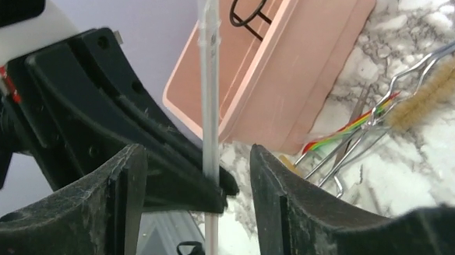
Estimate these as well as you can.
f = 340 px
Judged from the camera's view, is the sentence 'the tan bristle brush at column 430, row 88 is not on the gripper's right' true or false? false
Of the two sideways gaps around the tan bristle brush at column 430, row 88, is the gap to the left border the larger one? yes
